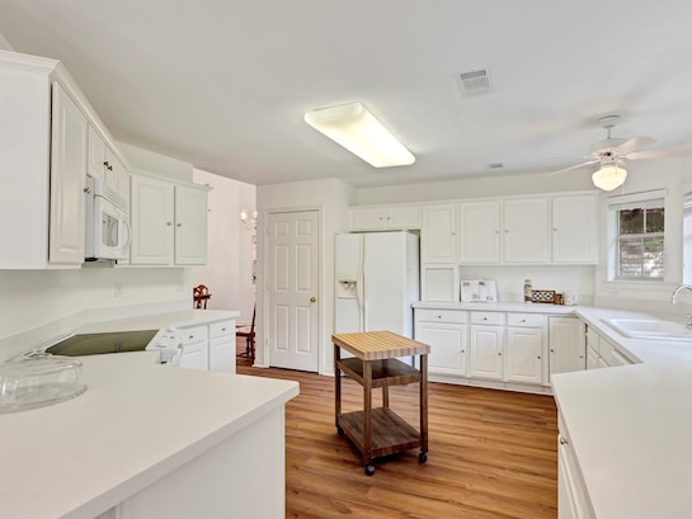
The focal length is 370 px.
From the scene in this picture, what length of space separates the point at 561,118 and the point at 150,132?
127 inches

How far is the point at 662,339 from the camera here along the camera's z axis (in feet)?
7.15

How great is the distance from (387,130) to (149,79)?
1660 mm

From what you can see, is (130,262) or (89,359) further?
(130,262)

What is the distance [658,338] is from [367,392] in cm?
183

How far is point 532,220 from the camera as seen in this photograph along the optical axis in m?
4.08

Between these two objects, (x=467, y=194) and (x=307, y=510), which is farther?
(x=467, y=194)

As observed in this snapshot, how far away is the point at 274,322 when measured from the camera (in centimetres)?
487

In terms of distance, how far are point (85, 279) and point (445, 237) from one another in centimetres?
358

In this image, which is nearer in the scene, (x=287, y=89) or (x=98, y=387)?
(x=98, y=387)

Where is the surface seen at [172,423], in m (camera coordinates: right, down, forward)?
(-0.50, 0.47, 1.07)

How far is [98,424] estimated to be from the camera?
1.07 m

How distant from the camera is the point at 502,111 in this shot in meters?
2.59

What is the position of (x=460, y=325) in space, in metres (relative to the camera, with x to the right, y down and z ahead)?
(1.29, 0.74, 4.11)

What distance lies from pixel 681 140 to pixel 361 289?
3311 mm

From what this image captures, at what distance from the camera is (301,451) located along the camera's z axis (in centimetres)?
270

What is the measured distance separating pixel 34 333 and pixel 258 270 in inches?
115

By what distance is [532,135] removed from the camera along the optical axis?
3.05 m

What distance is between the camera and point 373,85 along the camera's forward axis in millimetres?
2234

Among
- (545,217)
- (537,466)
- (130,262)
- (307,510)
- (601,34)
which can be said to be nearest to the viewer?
(601,34)

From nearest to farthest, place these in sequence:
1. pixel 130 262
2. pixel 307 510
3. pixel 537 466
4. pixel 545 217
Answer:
pixel 307 510
pixel 537 466
pixel 130 262
pixel 545 217

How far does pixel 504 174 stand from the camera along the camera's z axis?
4416mm

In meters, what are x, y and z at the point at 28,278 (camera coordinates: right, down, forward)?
(-1.71, 0.10, 2.04)
